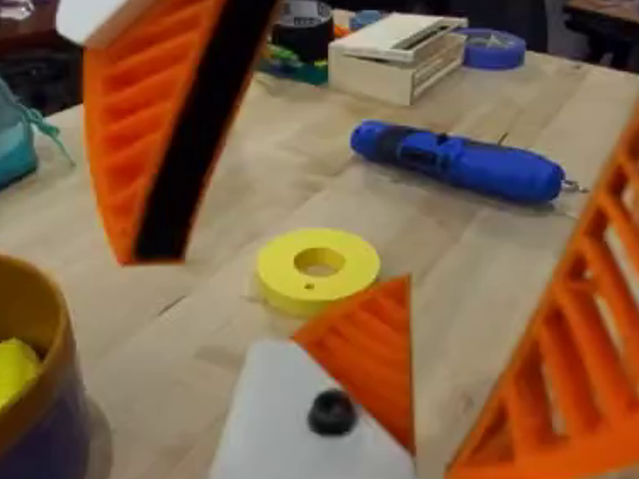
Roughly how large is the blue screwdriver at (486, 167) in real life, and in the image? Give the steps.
True size ≈ 21.1 cm
Endpoints: (352, 134), (568, 188)
Apparent size = √((568 - 352)² + (188 - 134)²) = 223 px
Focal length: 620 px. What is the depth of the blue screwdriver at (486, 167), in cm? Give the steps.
Distance = focal length · true size / apparent size = 620 · 21.1 / 223 = 58.7 cm
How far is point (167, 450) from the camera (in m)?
0.329
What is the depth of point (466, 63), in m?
0.872
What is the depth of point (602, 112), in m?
0.761
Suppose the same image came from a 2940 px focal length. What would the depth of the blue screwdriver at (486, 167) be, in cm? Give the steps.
Distance = focal length · true size / apparent size = 2940 · 21.1 / 223 = 278.2 cm
